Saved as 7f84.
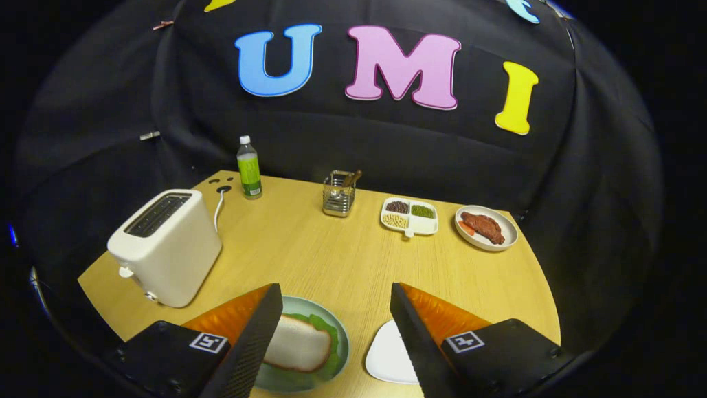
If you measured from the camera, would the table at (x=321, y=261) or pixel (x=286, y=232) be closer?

The table at (x=321, y=261) is closest.

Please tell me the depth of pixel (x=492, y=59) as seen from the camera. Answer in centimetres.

I'd say 47.9 centimetres.

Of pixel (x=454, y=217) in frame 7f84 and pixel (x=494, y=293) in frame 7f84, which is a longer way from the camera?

I think pixel (x=454, y=217) in frame 7f84.

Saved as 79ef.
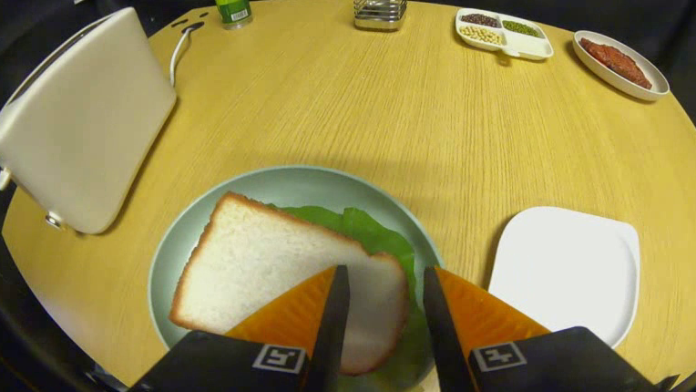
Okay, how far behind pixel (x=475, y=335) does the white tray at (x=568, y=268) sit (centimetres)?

9.3 centimetres behind.

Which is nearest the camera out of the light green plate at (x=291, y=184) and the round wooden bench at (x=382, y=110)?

The light green plate, by the look of it.

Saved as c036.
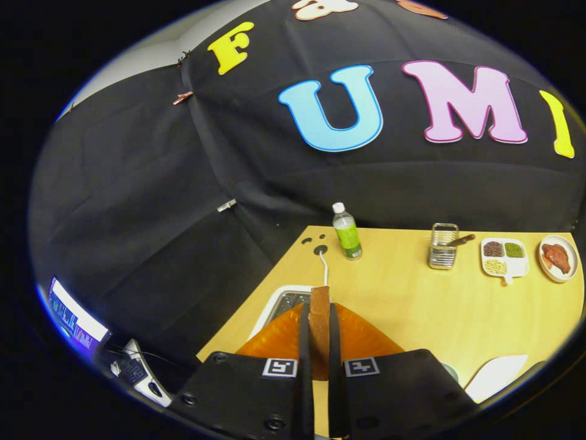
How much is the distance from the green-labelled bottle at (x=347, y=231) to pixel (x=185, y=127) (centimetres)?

Somewhere around 92.6 centimetres.

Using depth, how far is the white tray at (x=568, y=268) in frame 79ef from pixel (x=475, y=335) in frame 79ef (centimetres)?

roughly 15.7 centimetres

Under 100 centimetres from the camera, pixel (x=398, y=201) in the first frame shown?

Yes

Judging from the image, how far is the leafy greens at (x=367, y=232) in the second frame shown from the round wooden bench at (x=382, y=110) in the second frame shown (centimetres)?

16.5 centimetres or so.

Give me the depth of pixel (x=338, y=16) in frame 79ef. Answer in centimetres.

Depth: 44.4 centimetres.

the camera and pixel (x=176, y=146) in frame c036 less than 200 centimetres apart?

Yes

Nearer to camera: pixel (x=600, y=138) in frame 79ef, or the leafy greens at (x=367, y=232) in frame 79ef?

The leafy greens at (x=367, y=232) in frame 79ef is closer.

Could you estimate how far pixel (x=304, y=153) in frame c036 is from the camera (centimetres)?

It's roughly 69.7 centimetres from the lens.

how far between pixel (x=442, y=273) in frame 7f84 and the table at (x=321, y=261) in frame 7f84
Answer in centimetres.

Around 26.1 centimetres, point to point.

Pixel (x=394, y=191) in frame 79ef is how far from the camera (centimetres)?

About 24.4 centimetres from the camera.

